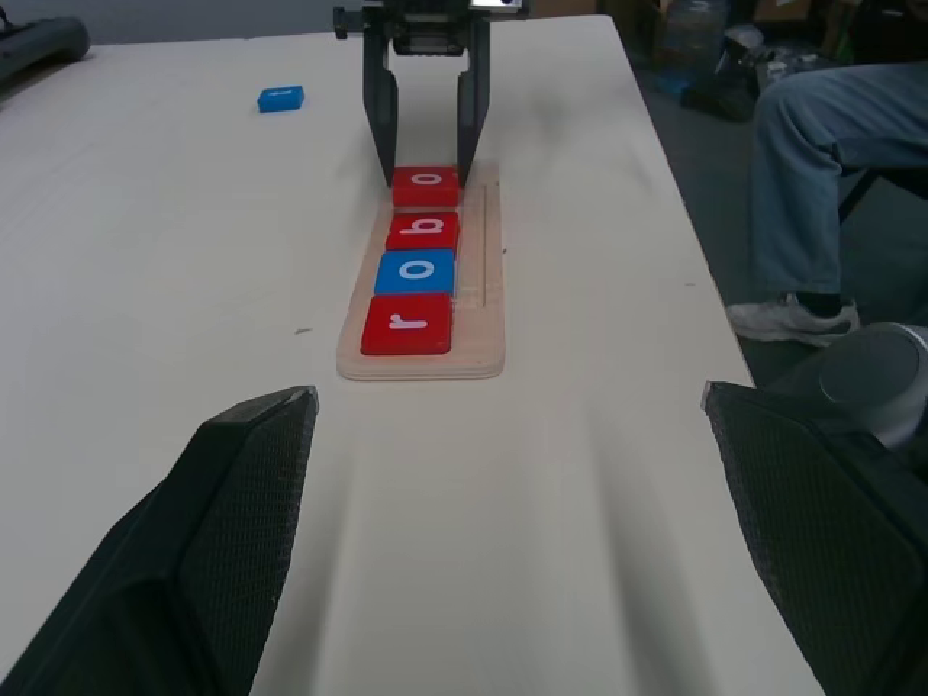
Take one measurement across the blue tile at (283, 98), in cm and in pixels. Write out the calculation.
Actual size ≈ 3.6 cm
Edge pixels: (256, 102), (304, 96)
Size in pixels = √((304 - 256)² + (102 - 96)²) = 48 px
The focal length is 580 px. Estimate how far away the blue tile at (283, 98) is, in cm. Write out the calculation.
Distance = focal length · actual size / size in pixels = 580 · 3.6 / 48 = 43.5 cm
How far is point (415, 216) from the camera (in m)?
0.280
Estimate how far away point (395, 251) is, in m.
0.257
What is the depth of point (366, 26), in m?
0.276
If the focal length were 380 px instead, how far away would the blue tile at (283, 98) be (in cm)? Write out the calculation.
Distance = focal length · actual size / size in pixels = 380 · 3.6 / 48 = 28.5 cm
